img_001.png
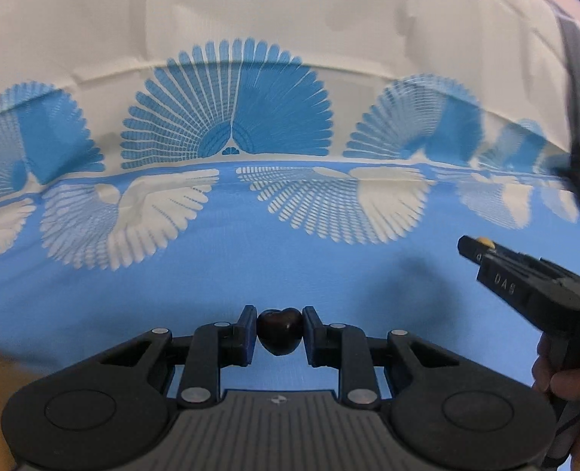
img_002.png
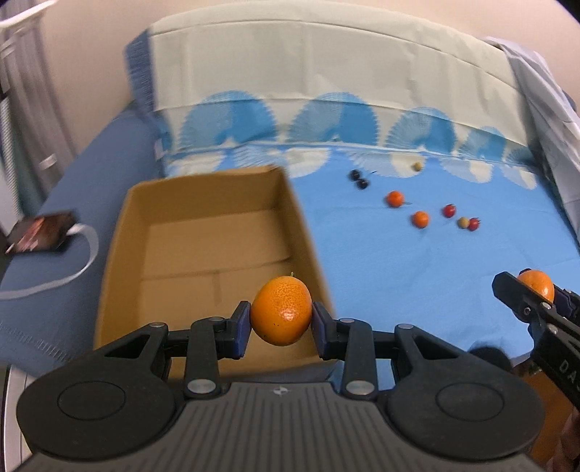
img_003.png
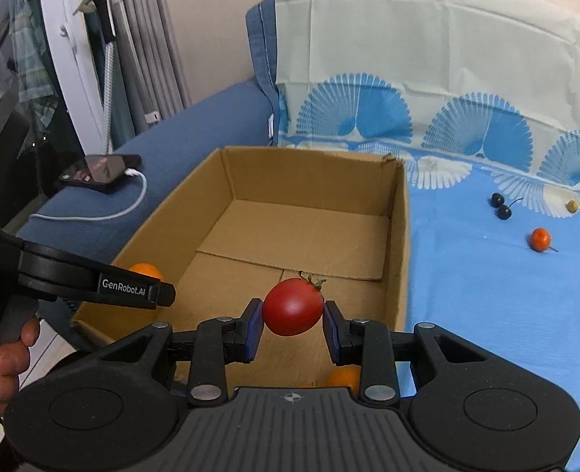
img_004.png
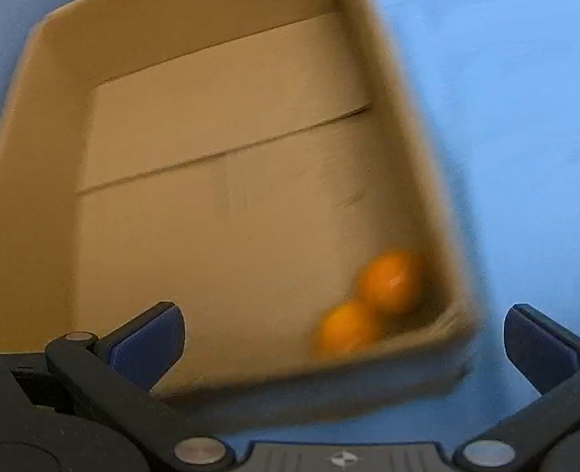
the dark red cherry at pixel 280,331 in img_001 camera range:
0.13 m
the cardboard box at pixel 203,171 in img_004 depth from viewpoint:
0.39 m
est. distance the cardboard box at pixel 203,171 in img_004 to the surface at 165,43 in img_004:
0.15 m
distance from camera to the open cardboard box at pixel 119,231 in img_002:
0.36 m
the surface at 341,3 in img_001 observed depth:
0.25 m
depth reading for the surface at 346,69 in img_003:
0.57 m
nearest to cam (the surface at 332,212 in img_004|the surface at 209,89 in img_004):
The surface at 332,212 in img_004
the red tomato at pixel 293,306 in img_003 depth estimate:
0.13 m
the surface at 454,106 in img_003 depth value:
0.52 m
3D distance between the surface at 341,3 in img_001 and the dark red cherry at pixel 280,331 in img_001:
0.35 m
